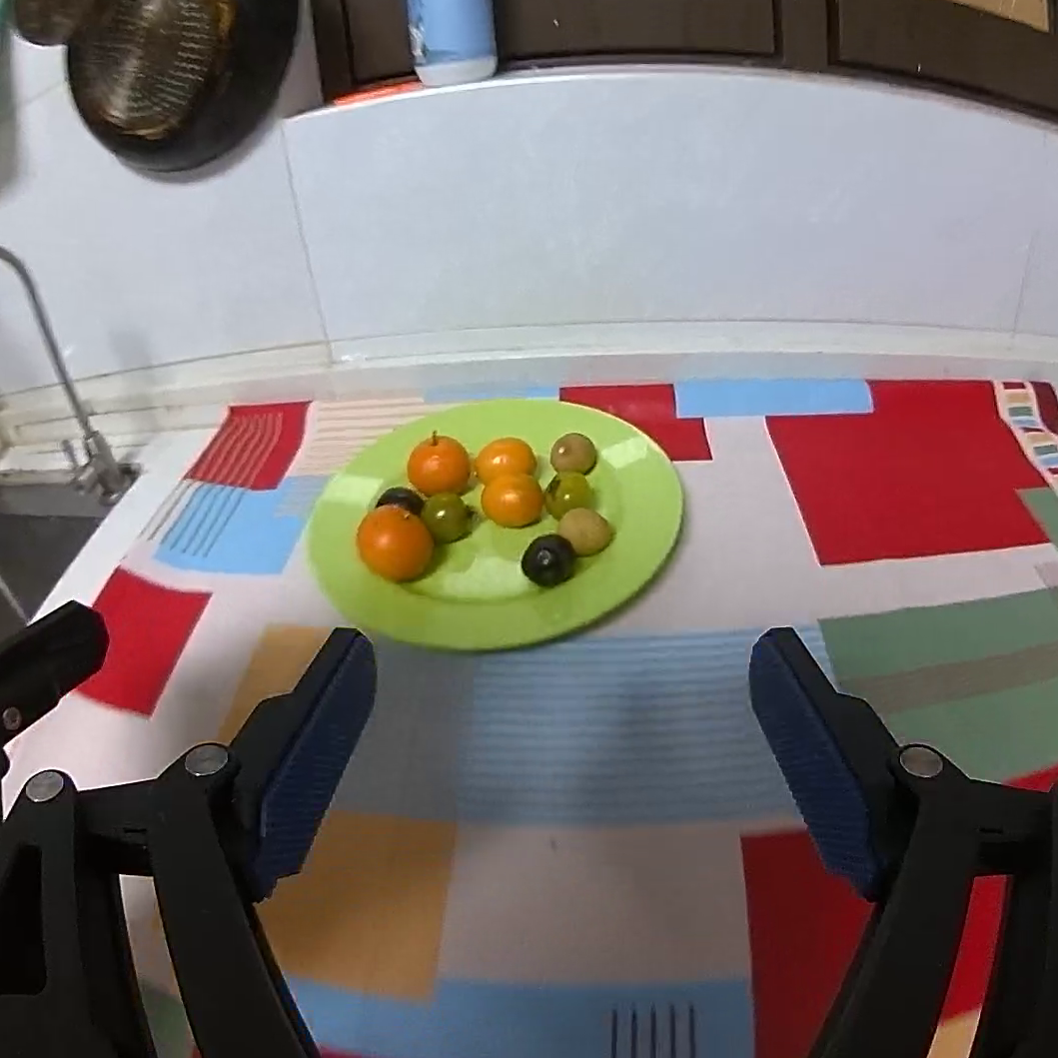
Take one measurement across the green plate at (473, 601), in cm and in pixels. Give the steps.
Real size ≈ 21.4 cm
Edge pixels: (309, 556), (682, 493)
Apparent size = √((682 - 309)² + (556 - 493)²) = 378 px
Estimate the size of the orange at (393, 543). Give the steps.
Real size ≈ 3.6 cm
Edge pixels: (378, 574), (409, 513)
Apparent size = √((409 - 378)² + (574 - 513)²) = 68 px
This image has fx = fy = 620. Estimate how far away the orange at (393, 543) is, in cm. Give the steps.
Depth = focal length · real size / apparent size = 620 · 3.6 / 68 = 32.8 cm
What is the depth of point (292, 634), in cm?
30.0
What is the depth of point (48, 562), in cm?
37.6
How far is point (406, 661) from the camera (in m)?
0.28
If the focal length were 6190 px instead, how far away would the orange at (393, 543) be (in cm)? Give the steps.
Depth = focal length · real size / apparent size = 6190 · 3.6 / 68 = 327.7 cm
